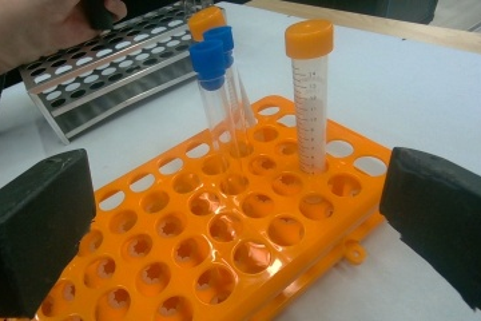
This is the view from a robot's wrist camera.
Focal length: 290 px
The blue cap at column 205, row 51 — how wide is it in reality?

approx. 0.014 m

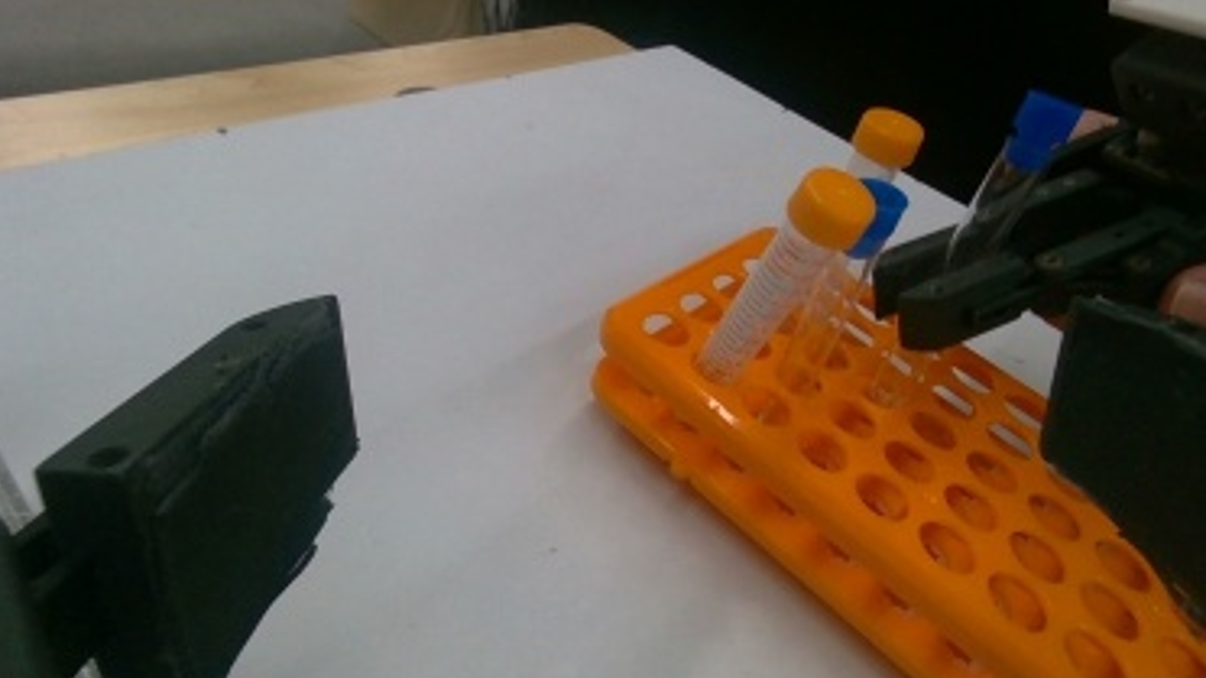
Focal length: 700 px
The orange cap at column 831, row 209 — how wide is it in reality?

approx. 0.019 m

